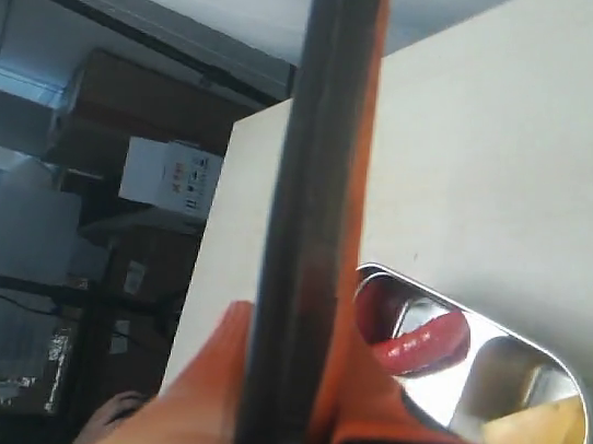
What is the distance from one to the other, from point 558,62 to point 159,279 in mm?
1675

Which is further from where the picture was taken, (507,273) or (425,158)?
(425,158)

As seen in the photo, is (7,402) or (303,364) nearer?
(303,364)

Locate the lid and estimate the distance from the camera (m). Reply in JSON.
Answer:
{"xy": [317, 175], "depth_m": 0.069}

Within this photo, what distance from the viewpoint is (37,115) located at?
2414 millimetres

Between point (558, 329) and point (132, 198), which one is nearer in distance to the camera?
point (558, 329)

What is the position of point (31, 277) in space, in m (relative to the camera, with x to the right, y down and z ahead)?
(-0.912, 0.189, 1.867)

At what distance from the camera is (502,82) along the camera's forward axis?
0.454 meters

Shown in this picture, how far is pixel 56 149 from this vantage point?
201.1 cm

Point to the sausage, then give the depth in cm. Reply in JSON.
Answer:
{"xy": [427, 341], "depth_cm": 41.4}

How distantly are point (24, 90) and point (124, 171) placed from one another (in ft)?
3.206

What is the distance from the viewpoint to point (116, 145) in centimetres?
182.5

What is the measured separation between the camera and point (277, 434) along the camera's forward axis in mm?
68

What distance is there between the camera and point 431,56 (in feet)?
1.778

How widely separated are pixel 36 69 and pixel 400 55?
6.249ft

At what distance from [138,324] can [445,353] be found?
1.584 meters

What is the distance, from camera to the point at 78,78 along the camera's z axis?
181.2 cm

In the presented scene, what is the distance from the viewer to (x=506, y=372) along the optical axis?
348mm

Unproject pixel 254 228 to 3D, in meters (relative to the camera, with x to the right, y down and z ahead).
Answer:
(-0.060, 0.008, 0.769)
